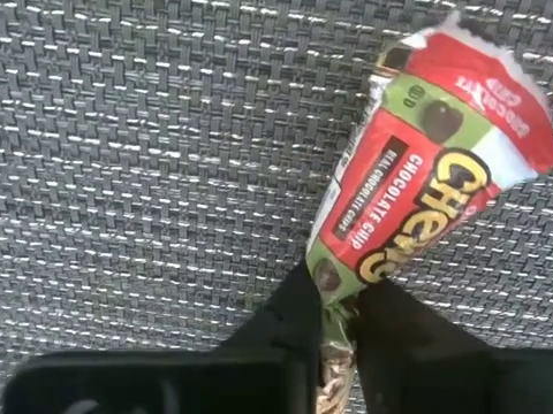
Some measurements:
Operator: Answer this for the image: the spot at 80,298 closer to the camera than the red-and-green granola bar seen at 419,207?
A) No B) Yes
Robot: A)
Operator: In terms of distance to the camera, which is greater: the spot at 247,161 or the spot at 416,155?
A) the spot at 416,155 B) the spot at 247,161
Robot: B)
Operator: I want to know how far the spot at 336,119 is from the camera.
A) 140 millimeters B) 337 millimeters C) 90 millimeters D) 217 millimeters
Robot: C)
Operator: Could you check which is nearer to the camera, the spot at 24,81 or the spot at 373,122?
A) the spot at 373,122 B) the spot at 24,81
Robot: A)
Operator: Estimate depth: the spot at 39,124.
A) 536 millimeters B) 98 millimeters C) 173 millimeters D) 304 millimeters
Robot: B)
